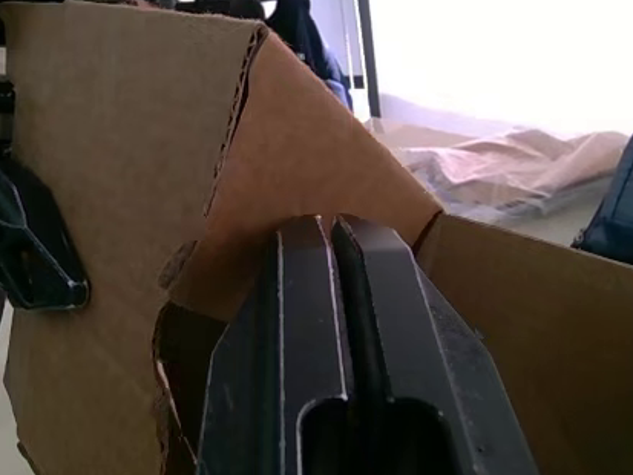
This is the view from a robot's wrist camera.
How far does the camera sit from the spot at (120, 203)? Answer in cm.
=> Depth: 10.5 centimeters.
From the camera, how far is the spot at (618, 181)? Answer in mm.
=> 509 millimeters or so.
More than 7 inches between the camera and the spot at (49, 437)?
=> No.
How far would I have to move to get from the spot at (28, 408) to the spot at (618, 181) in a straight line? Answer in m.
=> My estimate is 0.495 meters.
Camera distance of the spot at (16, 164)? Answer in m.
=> Around 0.143 meters.
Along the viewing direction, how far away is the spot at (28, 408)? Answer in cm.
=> Estimated at 13.9 centimeters.
